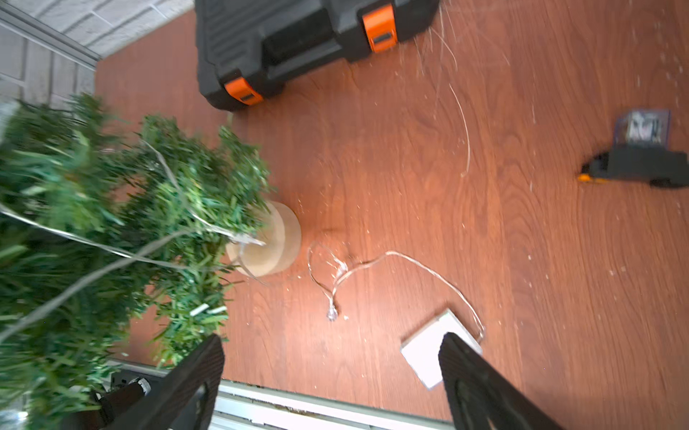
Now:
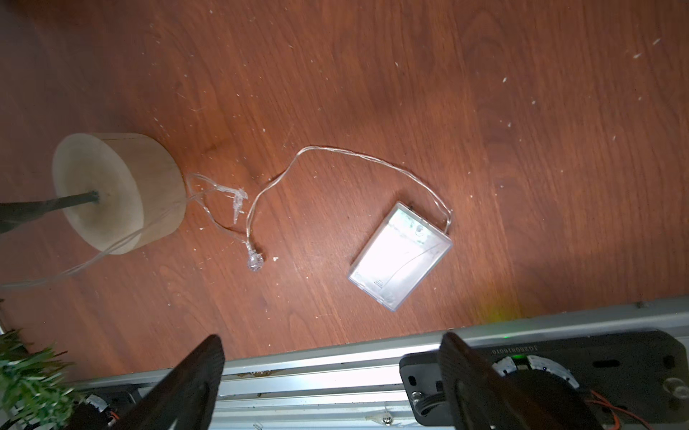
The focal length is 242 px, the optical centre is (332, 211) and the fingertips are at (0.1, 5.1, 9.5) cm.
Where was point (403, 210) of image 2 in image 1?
[450, 315]
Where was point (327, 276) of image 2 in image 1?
[381, 344]
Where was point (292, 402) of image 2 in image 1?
out of view
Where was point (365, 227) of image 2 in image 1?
[419, 318]
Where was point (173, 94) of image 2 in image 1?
[316, 192]
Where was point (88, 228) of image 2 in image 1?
[237, 253]
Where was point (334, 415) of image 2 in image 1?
out of view
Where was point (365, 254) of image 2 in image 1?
[415, 338]
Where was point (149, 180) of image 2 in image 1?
[288, 237]
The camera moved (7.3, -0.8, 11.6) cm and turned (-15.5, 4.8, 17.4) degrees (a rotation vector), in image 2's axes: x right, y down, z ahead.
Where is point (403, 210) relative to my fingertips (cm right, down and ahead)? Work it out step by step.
Same point in image 1: (450, 315)
Lens distortion: small
Without the rotation = (450, 315) rotated by (15.5, -4.8, -17.4) degrees = (434, 210)
Parallax in x = 434 - 403 = 31 px
Pixels from centre = 434 - 332 = 102 px
Depth = (focal length * move right - pixels from centre * move ahead) / parallax = (242 * 7.3 - 102 * 11.6) / 31 = (1766.6 - 1183.2) / 31 = 583.4 / 31 = 18.8 cm
Right of the camera = (x - centre x) * depth / focal length = (403 - 332) * 18.8 / 242 = 5.5 cm
Down from the camera = (y - centre y) * depth / focal length = (210 - 211) * 18.8 / 242 = -0.1 cm
Offset = (right, down, depth) - fingertips = (5.5, -0.1, 18.8) - (0.1, 5.1, 9.5) = (5.4, -5.2, 9.3) cm
Between the fingers? no
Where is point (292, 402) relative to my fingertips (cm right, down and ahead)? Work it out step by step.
Same point in image 1: out of view, so can't triangulate
Depth by eye ~ 29.1 cm
Right of the camera ~ -4.8 cm
Down from the camera ~ 21.6 cm
Offset = (right, down, depth) - fingertips = (-4.8, 21.6, 29.1) - (0.1, 5.1, 9.5) = (-4.9, 16.5, 19.6) cm
Between the fingers? no
